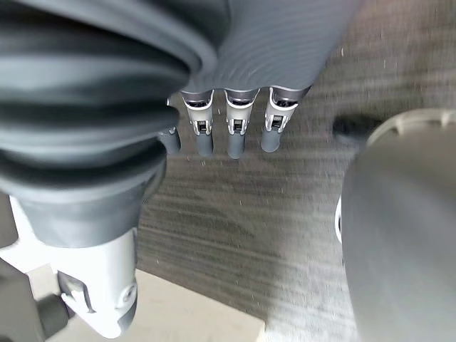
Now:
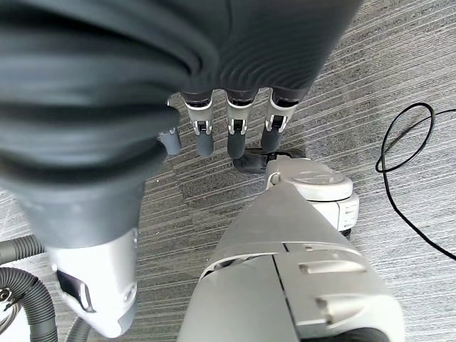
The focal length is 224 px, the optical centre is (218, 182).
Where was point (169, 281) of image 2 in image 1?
[199, 212]
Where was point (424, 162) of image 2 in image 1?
out of view
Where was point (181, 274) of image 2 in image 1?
[212, 209]
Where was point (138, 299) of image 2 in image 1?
[168, 218]
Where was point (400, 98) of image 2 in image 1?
out of view
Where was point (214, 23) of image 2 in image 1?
on the gripper
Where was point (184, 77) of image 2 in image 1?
on the gripper
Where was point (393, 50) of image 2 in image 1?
out of view
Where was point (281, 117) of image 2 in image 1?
on the gripper
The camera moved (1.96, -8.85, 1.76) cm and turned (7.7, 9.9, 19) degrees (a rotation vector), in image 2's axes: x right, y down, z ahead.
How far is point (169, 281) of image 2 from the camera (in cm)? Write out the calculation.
Match in image 1: (199, 212)
Lens distortion: small
Without the rotation = (199, 212) rotated by (-7.7, -9.9, -19) degrees = (175, 256)
Parallax in y = 256 - 281 = -25 px
Pixels from centre = 256 - 182 = 74 px
Depth = (focal length * move down - pixels from centre * move ahead) / parallax = (224 * (-8.85) - 74 * 1.76) / (-25) = (-1982.4 - 130.24) / (-25) = -2112.64 / (-25) = 84.5 cm
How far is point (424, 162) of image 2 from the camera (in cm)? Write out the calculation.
Match in image 1: out of view, so can't triangulate
Depth: about 52.9 cm
